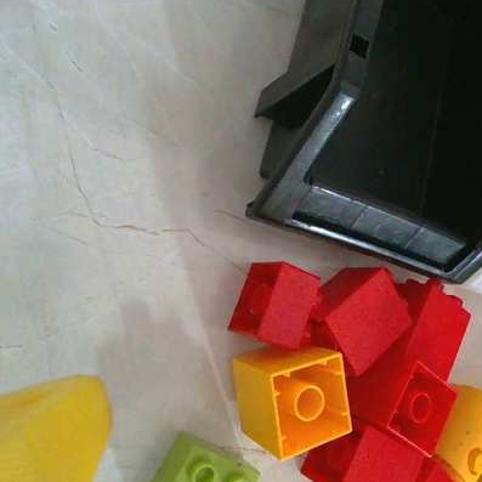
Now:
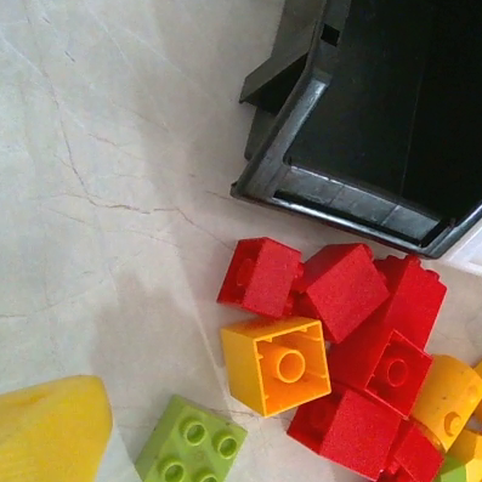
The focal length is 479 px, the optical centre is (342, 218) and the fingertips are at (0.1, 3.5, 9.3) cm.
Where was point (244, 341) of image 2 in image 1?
[259, 375]
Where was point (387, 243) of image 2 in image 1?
[409, 267]
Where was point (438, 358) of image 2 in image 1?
[462, 390]
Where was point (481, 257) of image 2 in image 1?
out of view
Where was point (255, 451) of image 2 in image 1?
out of view
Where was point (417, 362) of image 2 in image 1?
[441, 396]
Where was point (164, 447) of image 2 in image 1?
out of view
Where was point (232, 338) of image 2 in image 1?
[245, 370]
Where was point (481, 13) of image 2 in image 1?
out of view
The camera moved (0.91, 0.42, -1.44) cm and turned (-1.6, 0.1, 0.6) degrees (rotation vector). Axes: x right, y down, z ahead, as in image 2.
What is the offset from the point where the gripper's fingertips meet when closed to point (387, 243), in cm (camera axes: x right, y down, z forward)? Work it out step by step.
Same point in image 1: (409, 267)
Lens distortion: small
Corrected for the turn = (409, 267) rotated by (1.6, -0.1, -0.6) degrees = (408, 253)
Shift in x = 408 - 387 = 21 px
Pixels from centre = 408 - 342 = 66 px
Depth = (focal length * move right - pixels from centre * move ahead) / shift = (479 * 0.91 - 66 * (-1.44)) / 21 = (435.89 - (-95.04)) / 21 = 530.93 / 21 = 25.3 cm
Right of the camera = (x - centre x) * depth / focal length = (387 - 342) * 25.3 / 479 = 2.4 cm
Down from the camera = (y - centre y) * depth / focal length = (243 - 218) * 25.3 / 479 = 1.3 cm
Offset = (right, down, depth) - fingertips = (2.4, 1.3, 25.3) - (0.1, 3.5, 9.3) = (2.3, -2.2, 16.0) cm
Between the fingers? no
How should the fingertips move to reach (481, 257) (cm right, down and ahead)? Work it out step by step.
Same point in image 1: out of view, so can't triangulate
Estimated depth: about 26.8 cm
Right of the camera = (x - centre x) * depth / focal length = (481 - 342) * 26.8 / 479 = 7.8 cm
Down from the camera = (y - centre y) * depth / focal length = (257 - 218) * 26.8 / 479 = 2.2 cm
Offset = (right, down, depth) - fingertips = (7.8, 2.2, 26.8) - (0.1, 3.5, 9.3) = (7.7, -1.3, 17.5) cm
Between the fingers? no
